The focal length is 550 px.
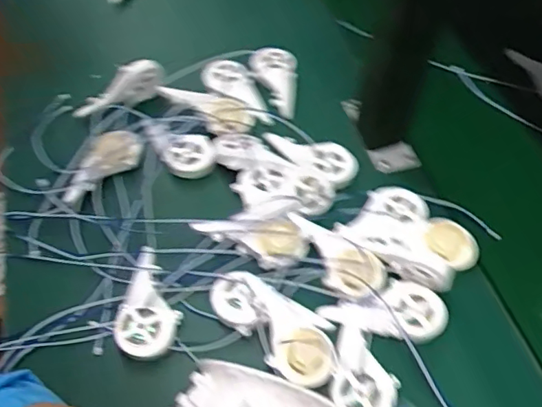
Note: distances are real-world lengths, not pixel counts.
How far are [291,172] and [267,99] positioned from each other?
0.128 meters

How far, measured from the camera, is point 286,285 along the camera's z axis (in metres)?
0.433

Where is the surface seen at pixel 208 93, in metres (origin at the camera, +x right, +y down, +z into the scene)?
(-0.066, -0.116, 0.575)

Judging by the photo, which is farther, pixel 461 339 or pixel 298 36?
pixel 298 36

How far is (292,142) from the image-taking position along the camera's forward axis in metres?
0.547

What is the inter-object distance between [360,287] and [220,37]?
1.517 feet

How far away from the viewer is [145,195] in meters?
0.471

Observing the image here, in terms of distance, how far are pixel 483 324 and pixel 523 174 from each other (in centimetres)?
32.9

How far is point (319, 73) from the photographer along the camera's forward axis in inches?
26.92

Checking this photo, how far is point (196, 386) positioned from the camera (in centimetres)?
39.2

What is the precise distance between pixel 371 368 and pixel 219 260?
14.8cm

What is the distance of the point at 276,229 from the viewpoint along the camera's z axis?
47.1 centimetres

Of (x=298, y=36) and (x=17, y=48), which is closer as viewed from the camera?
(x=298, y=36)

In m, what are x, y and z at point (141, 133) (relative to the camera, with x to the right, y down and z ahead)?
(-0.125, -0.068, 0.526)

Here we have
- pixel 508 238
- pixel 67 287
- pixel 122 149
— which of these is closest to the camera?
pixel 67 287

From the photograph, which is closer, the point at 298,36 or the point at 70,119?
the point at 70,119

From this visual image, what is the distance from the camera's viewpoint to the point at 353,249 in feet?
1.491

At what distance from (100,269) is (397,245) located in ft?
0.801

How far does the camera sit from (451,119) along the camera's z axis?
634mm

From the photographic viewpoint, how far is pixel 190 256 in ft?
1.475

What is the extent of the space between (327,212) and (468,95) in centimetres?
24.7

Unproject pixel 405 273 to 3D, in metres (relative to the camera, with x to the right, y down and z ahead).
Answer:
(0.109, 0.057, 0.444)

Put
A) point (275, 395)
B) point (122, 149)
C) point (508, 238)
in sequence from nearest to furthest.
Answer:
point (275, 395), point (122, 149), point (508, 238)
